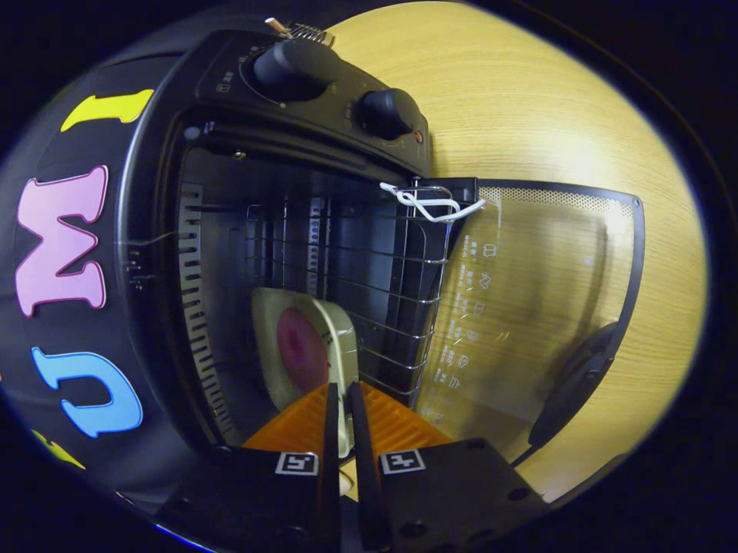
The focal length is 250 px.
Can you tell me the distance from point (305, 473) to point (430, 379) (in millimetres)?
180

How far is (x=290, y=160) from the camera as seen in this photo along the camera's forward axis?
0.090 meters

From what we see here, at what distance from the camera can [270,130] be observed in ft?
0.239

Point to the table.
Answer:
(532, 115)

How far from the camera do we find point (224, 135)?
0.200 ft

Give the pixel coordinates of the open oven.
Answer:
(302, 191)

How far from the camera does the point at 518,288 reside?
0.522 feet

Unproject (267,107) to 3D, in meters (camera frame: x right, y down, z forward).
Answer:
(-0.032, -0.069, 0.063)

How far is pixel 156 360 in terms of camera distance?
2.28 inches

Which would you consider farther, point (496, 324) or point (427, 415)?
point (427, 415)

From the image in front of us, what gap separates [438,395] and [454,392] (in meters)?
0.018

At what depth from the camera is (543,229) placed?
140 millimetres

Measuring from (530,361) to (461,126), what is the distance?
0.215 m

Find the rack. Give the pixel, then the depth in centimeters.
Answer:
(370,261), 20.9 centimeters

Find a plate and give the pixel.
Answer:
(333, 339)

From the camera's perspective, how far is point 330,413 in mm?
101

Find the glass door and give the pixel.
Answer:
(532, 308)

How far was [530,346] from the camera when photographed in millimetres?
153

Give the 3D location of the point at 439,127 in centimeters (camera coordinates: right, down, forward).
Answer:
(6.3, -14.1, 16.9)

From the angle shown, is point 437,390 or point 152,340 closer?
point 152,340

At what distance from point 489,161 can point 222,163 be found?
17.5cm

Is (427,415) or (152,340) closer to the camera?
(152,340)
